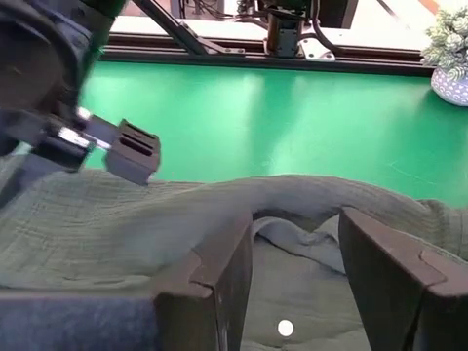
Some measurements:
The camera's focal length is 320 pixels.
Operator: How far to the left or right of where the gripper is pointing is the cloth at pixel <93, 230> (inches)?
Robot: Left by 6.2 in
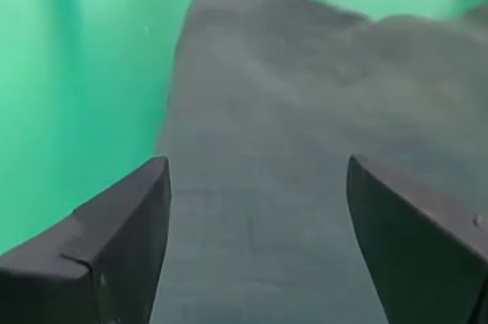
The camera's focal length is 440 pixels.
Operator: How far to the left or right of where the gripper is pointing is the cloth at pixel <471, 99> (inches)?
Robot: Right by 5.8 in
